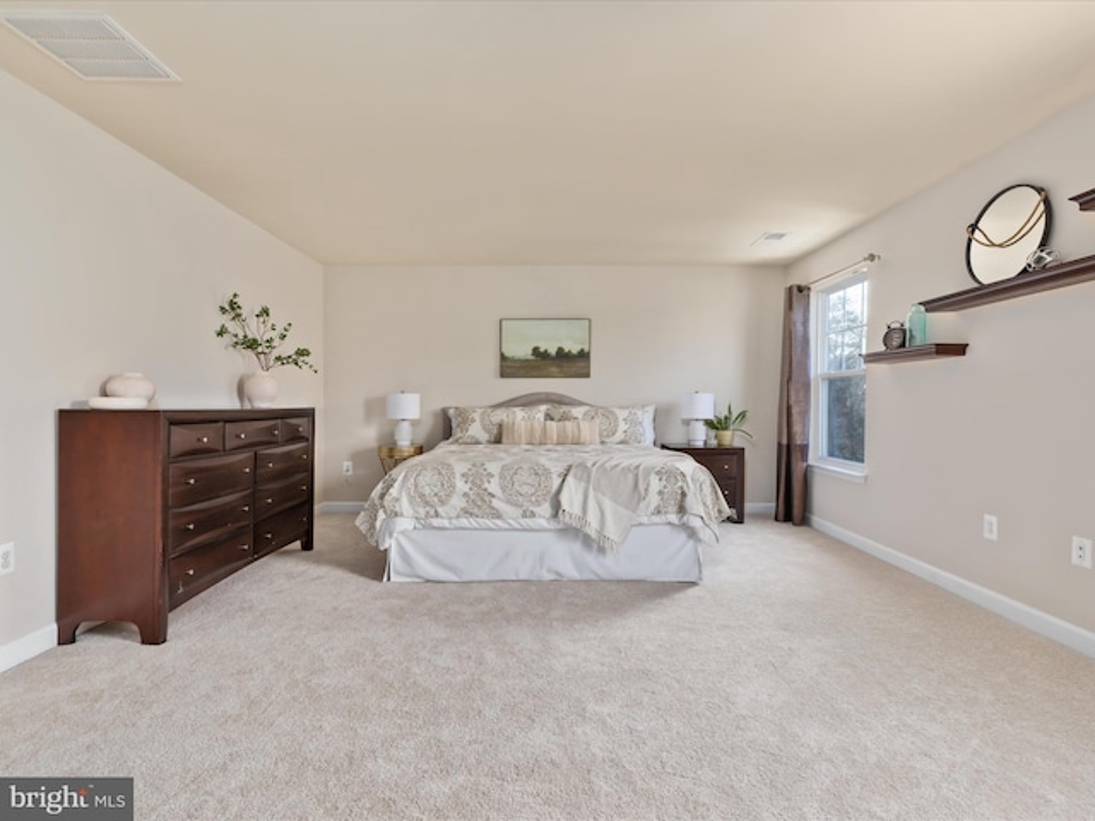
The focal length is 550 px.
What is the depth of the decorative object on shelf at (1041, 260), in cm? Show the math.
Edges: (1024, 270), (1057, 253)
True size ~ 17.4 cm
Apparent size = sqrt((1057 - 1024)**2 + (270 - 253)**2) = 37 px
Depth = focal length * true size / apparent size = 550 * 17.4 / 37 = 258.6 cm
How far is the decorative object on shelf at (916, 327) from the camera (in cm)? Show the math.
Edges: (916, 303), (916, 346)
True size ~ 26.2 cm
Apparent size = 346 - 303 = 43 px
Depth = focal length * true size / apparent size = 550 * 26.2 / 43 = 335.1 cm
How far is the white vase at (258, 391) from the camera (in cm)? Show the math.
Edges: (258, 369), (258, 408)
True size ~ 26.4 cm
Apparent size = 408 - 369 = 39 px
Depth = focal length * true size / apparent size = 550 * 26.4 / 39 = 372.3 cm
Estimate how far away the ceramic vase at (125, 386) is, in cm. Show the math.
Edges: (103, 383), (155, 389)
True size ~ 24.5 cm
Apparent size = sqrt((155 - 103)**2 + (389 - 383)**2) = 52 px
Depth = focal length * true size / apparent size = 550 * 24.5 / 52 = 259.1 cm
